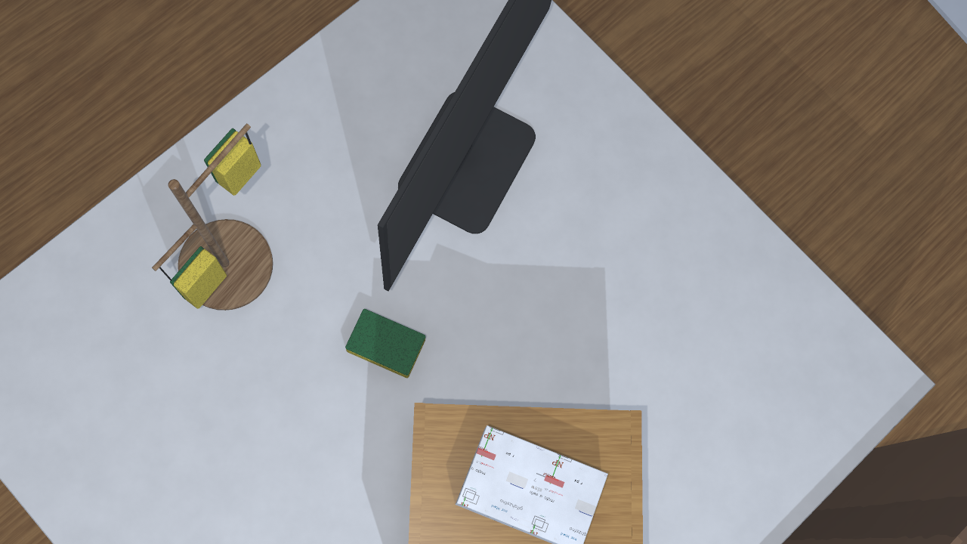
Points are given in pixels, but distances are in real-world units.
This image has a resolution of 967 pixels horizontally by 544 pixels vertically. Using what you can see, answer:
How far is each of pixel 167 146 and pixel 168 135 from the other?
0.03m

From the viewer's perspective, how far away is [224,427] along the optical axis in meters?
1.70

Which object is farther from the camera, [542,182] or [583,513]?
[542,182]

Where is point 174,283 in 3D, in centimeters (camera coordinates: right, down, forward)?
(-45.8, 1.7, 159.2)

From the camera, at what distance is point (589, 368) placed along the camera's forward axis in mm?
1766

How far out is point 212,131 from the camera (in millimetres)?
1825

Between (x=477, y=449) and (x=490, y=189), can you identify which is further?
(x=490, y=189)

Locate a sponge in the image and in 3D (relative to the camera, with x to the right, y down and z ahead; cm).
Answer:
(234, 163), at (-34.8, -15.2, 150.3)

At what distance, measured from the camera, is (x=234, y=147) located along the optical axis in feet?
4.94

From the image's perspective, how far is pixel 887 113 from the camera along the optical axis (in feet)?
8.86

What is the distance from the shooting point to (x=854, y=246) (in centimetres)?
260.5

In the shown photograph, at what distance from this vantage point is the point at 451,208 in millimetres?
1808

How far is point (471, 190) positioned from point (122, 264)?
586 mm

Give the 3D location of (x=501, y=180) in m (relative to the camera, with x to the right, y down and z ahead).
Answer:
(0.030, -0.156, 1.826)

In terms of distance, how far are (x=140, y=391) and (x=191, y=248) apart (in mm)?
242

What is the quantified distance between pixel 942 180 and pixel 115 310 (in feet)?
6.51

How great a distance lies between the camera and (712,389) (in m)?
1.77

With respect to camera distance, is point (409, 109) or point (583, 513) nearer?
point (583, 513)
